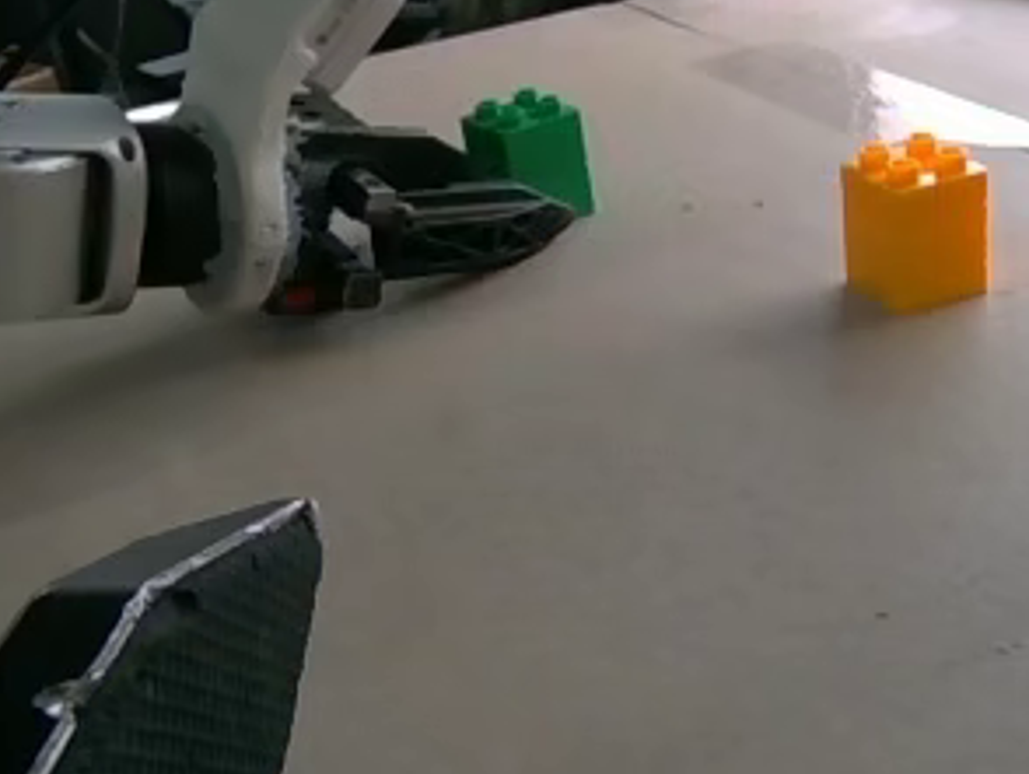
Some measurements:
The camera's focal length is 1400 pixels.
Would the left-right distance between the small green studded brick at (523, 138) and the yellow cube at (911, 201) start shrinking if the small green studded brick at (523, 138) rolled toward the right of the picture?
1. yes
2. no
1
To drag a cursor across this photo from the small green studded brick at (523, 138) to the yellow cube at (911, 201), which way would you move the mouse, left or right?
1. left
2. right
2
